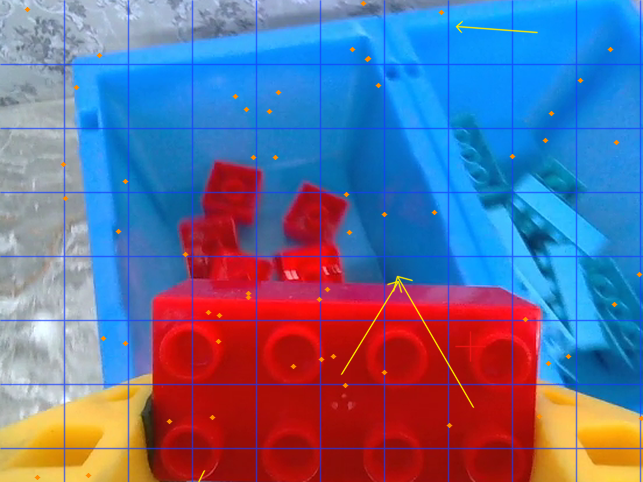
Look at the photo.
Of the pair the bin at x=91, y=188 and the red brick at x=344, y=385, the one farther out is the bin.
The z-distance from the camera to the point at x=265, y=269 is 25.3 centimeters.
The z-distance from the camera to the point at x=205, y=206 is 28.5 centimeters.
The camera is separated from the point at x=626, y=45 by 26.2 centimeters.
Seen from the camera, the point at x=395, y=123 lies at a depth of 22.0 centimeters.
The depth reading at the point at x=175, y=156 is 27.6 centimeters.
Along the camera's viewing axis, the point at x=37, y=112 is 32.9 centimeters out.
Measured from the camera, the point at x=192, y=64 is 21.9 centimeters away.
